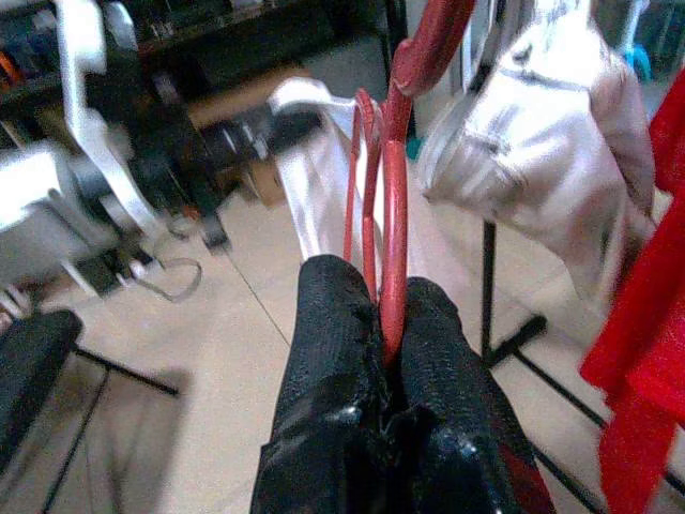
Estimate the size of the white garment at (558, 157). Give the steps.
Real size ~ 20.7 cm
Endpoints: (513, 226), (622, 61)
Size in pixels = sqrt((622 - 513)**2 + (226 - 61)**2) = 198 px
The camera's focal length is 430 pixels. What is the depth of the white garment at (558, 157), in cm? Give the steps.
Distance = focal length * real size / size in pixels = 430 * 20.7 / 198 = 45.0 cm
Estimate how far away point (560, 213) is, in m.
0.47
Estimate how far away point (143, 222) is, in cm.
21.3
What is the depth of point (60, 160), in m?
0.20
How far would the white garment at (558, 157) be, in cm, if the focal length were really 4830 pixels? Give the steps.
Distance = focal length * real size / size in pixels = 4830 * 20.7 / 198 = 505.0 cm
